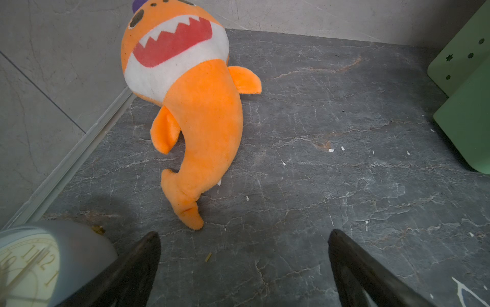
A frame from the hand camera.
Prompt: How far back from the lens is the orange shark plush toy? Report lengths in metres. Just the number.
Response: 0.157

